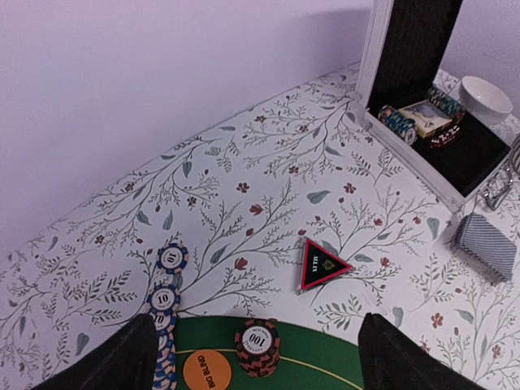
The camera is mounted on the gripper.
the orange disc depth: 228 mm
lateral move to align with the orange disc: 50 mm left
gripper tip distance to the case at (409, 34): 417 mm
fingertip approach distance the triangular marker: 157 mm
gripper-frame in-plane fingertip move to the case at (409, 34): 217 mm right and 156 mm up
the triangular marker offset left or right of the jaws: 68 mm right
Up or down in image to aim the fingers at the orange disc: Down
